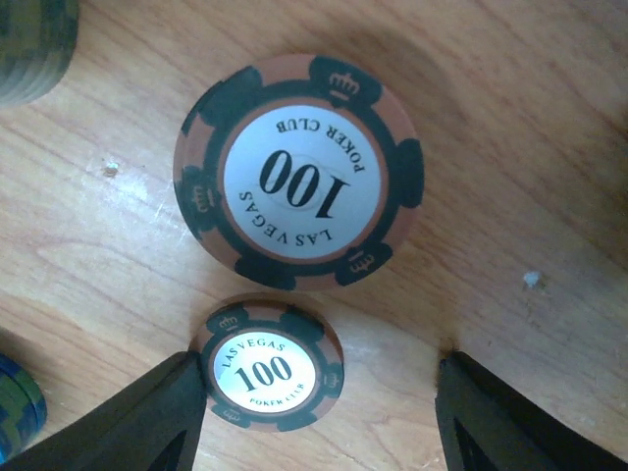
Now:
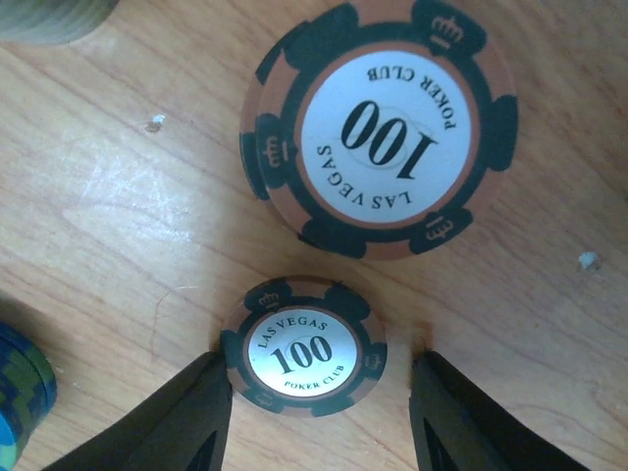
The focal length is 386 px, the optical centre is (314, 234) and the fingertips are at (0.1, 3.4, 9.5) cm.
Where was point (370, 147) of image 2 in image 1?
[287, 191]
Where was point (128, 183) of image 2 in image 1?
[92, 223]
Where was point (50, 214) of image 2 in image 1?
[27, 252]
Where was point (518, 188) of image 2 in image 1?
[455, 214]
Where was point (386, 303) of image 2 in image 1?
[340, 325]
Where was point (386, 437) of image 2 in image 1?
[354, 450]
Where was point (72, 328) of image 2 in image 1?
[55, 353]
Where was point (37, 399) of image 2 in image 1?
[26, 419]
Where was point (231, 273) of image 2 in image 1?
[192, 300]
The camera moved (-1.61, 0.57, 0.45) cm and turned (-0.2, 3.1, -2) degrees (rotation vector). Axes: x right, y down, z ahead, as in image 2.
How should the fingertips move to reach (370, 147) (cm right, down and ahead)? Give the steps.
In image 1: (287, 191)
Lens distortion: small
Corrected for the turn = (287, 191) rotated by (0.2, -3.1, 2) degrees = (267, 188)
Shift in x = 267 − 370 = -103 px
Pixels from centre = 267 − 314 = -47 px
Depth = (focal length × move right − pixels from centre × move ahead) ÷ shift = (386 × (-1.61) − (-47) × 0.45) ÷ (-103) = (-621.46 − (-21.15)) ÷ (-103) = -600.31 ÷ (-103) = 5.8 cm
Right of the camera = (x − centre x) × depth ÷ focal length = (370 − 314) × 5.8 ÷ 386 = 0.8 cm
Down from the camera = (y − centre y) × depth ÷ focal length = (147 − 234) × 5.8 ÷ 386 = -1.3 cm
Offset = (right, down, depth) − fingertips = (0.8, -1.3, 5.8) − (0.1, 3.4, 9.5) = (0.7, -4.7, -3.7) cm
Would closing now pinch that exact spot? no
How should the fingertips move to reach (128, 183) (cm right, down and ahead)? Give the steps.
In image 1: (92, 223)
Lens distortion: small
Corrected for the turn = (92, 223) rotated by (0.2, -3.1, 2) degrees = (64, 213)
Shift in x = 64 − 128 = -64 px
Pixels from centre = 64 − 314 = -250 px
Depth = (focal length × move right − pixels from centre × move ahead) ÷ shift = (386 × (-1.61) − (-250) × 0.45) ÷ (-64) = (-621.46 − (-112.5)) ÷ (-64) = -508.96 ÷ (-64) = 8.0 cm
Right of the camera = (x − centre x) × depth ÷ focal length = (128 − 314) × 8.0 ÷ 386 = -3.9 cm
Down from the camera = (y − centre y) × depth ÷ focal length = (183 − 234) × 8.0 ÷ 386 = -1.1 cm
Offset = (right, down, depth) − fingertips = (-3.9, -1.1, 8.0) − (0.1, 3.4, 9.5) = (-4.0, -4.5, -1.5) cm
Would closing now pinch that exact spot? no
